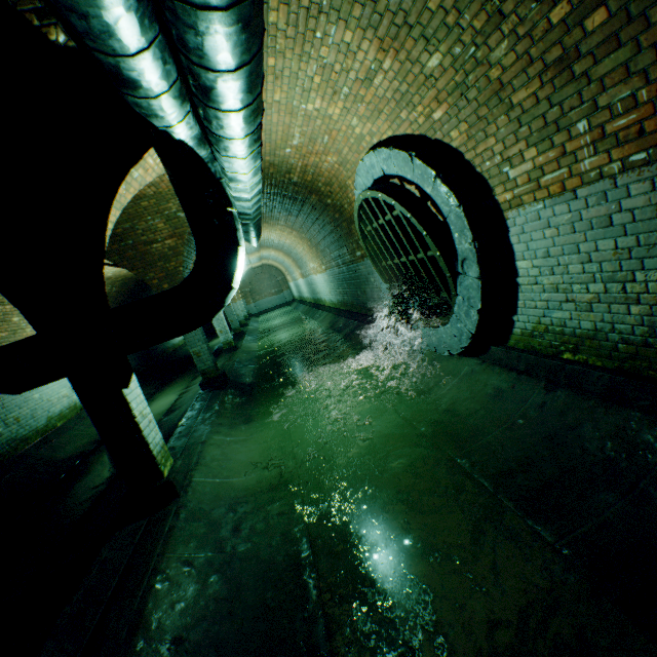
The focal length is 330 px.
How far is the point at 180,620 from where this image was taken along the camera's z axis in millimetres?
2459

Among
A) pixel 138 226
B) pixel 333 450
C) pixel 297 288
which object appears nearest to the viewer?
pixel 333 450

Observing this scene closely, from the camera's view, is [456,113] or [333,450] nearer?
[456,113]

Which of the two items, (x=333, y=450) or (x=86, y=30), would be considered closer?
(x=86, y=30)

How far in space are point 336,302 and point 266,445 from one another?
918cm

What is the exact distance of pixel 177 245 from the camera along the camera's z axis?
775 centimetres

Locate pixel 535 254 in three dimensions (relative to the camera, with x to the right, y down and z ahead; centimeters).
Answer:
(211, -76, 335)

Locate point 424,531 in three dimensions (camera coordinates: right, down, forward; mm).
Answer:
(845, 1784, 2891)

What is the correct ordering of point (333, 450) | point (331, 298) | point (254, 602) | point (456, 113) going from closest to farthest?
point (254, 602) < point (456, 113) < point (333, 450) < point (331, 298)

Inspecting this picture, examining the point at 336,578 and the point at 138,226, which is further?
the point at 138,226

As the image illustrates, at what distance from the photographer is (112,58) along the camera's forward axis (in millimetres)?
2240

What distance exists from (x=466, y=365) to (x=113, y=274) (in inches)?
483

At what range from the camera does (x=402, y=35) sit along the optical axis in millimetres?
3043

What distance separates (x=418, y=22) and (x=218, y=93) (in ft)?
6.21

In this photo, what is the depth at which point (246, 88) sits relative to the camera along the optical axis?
8.15 ft

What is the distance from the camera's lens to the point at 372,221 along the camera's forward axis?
5660mm

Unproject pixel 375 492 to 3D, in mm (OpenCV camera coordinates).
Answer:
(507, 1778, 3566)

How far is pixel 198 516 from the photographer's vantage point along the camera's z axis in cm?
357

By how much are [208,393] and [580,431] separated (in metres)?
7.49

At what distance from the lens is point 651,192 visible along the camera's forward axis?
224 cm

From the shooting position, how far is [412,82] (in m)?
3.47

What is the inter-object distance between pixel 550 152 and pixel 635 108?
65 centimetres

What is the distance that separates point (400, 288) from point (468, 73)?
3.60 metres
